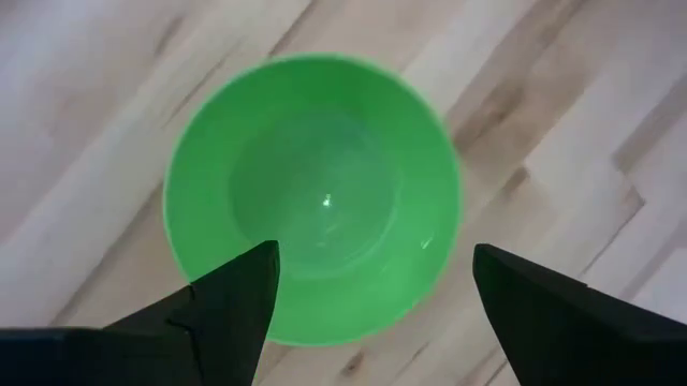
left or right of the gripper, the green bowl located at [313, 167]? Going by the photo, left.
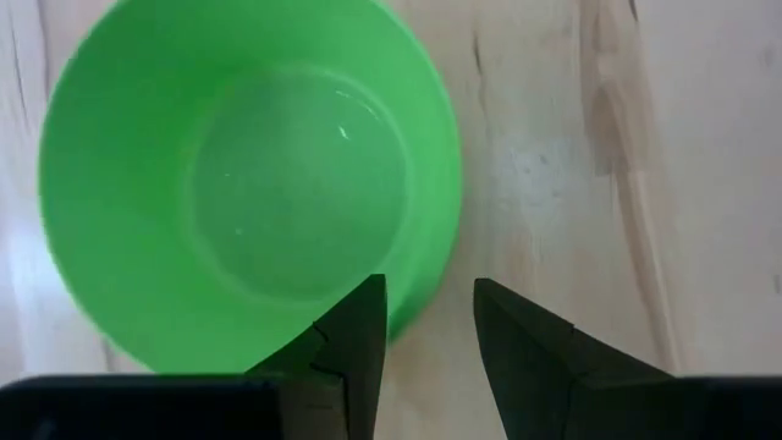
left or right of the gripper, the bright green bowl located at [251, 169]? Going by the photo, left.
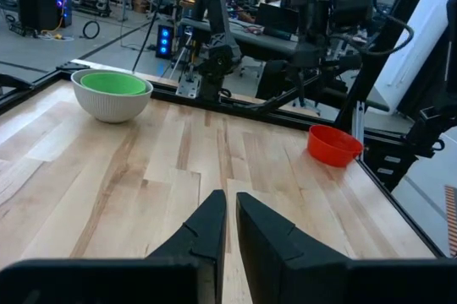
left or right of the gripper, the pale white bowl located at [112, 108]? Going by the photo, left.
